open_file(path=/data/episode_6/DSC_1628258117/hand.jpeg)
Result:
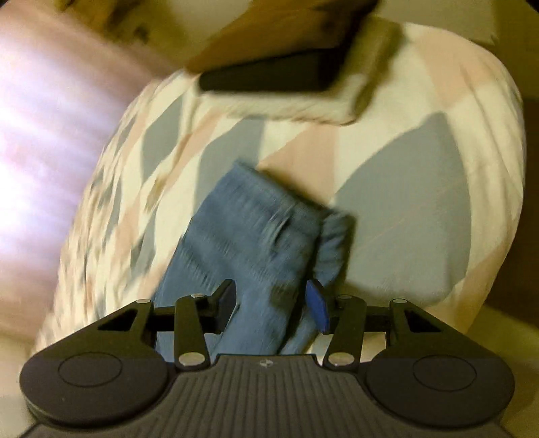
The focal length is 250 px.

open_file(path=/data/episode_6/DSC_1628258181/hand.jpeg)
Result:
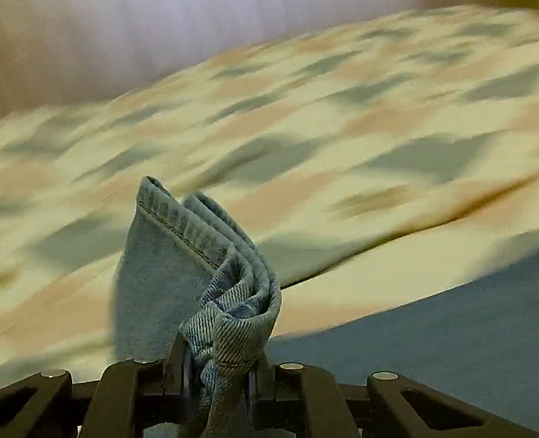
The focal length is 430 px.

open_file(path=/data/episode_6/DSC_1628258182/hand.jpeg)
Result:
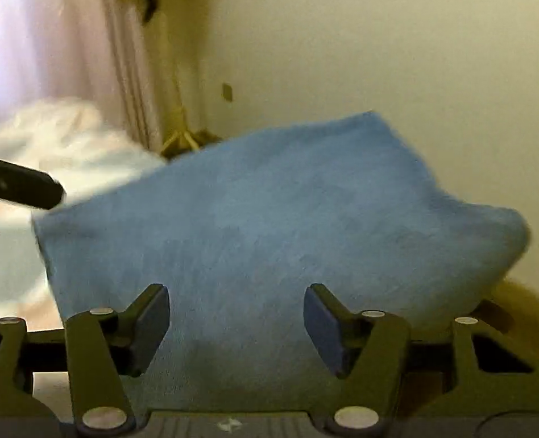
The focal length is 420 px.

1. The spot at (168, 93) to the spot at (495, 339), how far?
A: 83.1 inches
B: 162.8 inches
A: 83.1 inches
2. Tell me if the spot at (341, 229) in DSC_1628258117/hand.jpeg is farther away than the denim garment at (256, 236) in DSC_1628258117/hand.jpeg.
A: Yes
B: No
B: No
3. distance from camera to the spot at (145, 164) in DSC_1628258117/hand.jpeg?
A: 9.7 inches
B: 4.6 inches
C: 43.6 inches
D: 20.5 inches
D: 20.5 inches
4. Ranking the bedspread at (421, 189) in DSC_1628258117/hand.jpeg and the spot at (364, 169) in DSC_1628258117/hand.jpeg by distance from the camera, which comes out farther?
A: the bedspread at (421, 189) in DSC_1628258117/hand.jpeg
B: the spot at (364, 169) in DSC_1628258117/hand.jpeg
B: the spot at (364, 169) in DSC_1628258117/hand.jpeg
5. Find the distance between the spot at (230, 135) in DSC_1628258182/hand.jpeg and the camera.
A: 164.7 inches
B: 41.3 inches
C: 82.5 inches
C: 82.5 inches
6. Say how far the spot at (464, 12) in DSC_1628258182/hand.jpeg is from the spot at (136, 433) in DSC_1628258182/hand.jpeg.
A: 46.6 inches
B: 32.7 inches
A: 46.6 inches
